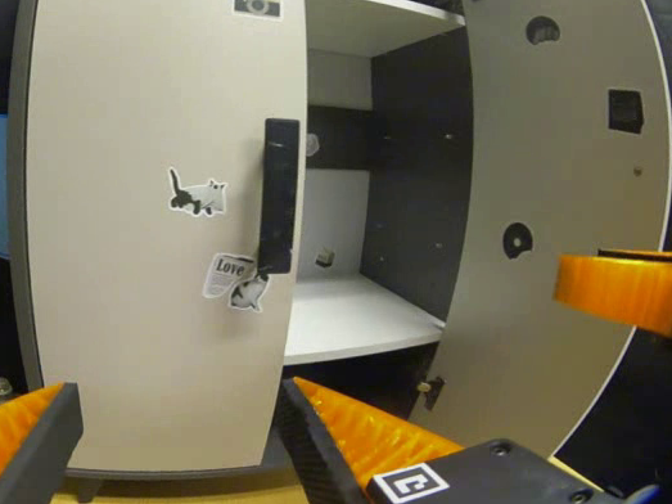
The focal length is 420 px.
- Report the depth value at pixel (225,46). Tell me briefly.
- In camera coordinates, pixel (225,46) has a depth of 31 cm.
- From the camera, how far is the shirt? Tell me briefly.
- This photo doesn't show any shirt.
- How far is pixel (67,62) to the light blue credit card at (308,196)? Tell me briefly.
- I don't see any light blue credit card in this image.
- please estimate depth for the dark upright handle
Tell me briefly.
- The distance between the lens and the dark upright handle is 34 cm.
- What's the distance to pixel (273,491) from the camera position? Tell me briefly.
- Pixel (273,491) is at a depth of 58 cm.
